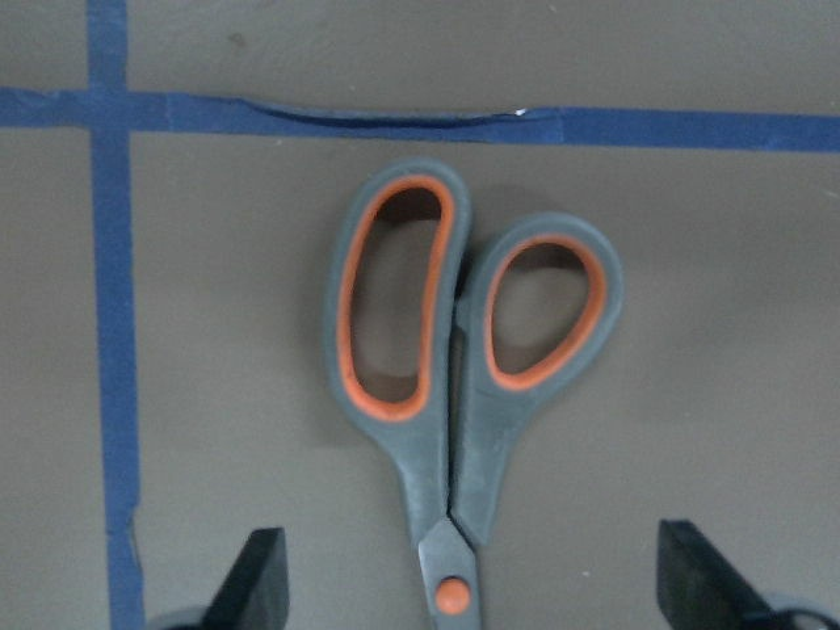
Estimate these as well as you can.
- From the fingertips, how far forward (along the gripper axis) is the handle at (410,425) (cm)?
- 1.0 centimetres
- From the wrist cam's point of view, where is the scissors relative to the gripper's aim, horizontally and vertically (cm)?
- Left by 0.4 centimetres and up by 0.3 centimetres
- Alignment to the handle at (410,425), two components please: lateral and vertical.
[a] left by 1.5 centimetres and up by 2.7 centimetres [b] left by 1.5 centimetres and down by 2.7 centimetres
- [a] left by 1.5 centimetres and up by 2.7 centimetres
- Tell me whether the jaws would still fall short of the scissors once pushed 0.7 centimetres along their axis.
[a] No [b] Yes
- [b] Yes
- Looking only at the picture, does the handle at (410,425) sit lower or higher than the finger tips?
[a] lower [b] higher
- [b] higher
